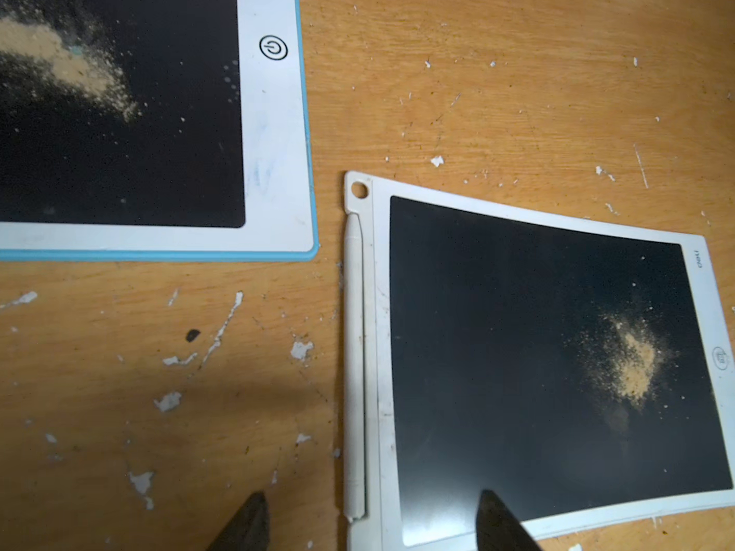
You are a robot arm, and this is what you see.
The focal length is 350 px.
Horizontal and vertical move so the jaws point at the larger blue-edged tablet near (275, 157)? Just 3.8 cm left and 7.5 cm up.
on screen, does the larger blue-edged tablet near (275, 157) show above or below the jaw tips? The larger blue-edged tablet near (275, 157) appears above the jaw tips in the photo.
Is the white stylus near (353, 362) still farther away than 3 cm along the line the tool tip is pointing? yes
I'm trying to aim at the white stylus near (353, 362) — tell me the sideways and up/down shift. Translate 0.4 cm left and 0.4 cm up.
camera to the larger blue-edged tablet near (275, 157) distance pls That's 15.1 cm.
